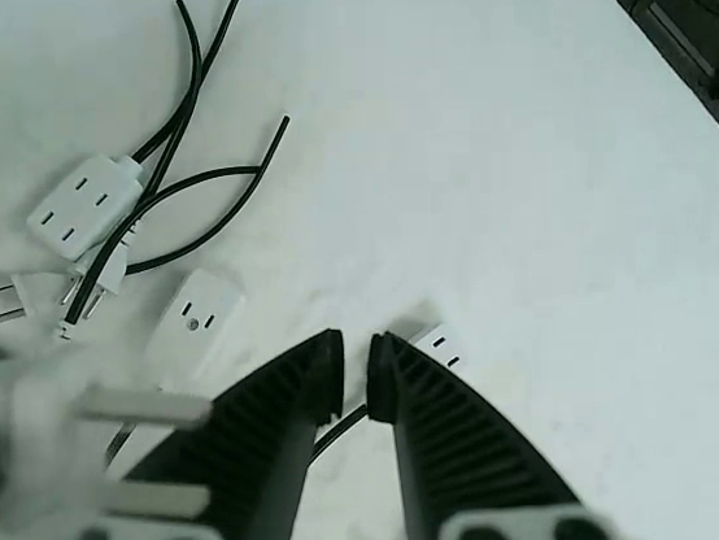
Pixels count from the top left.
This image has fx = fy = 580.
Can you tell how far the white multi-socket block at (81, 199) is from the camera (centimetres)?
around 28.3 centimetres

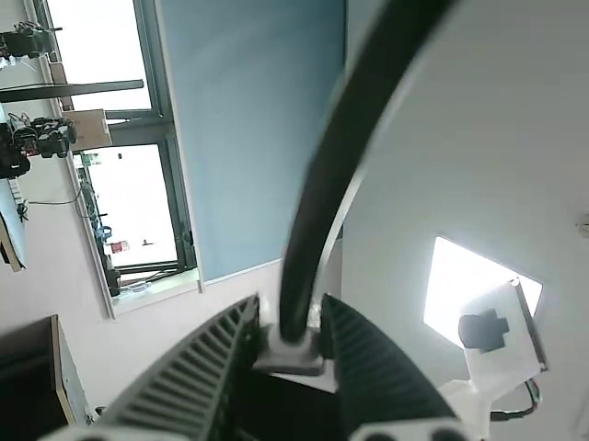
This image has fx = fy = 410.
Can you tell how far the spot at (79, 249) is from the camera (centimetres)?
around 194.2 centimetres

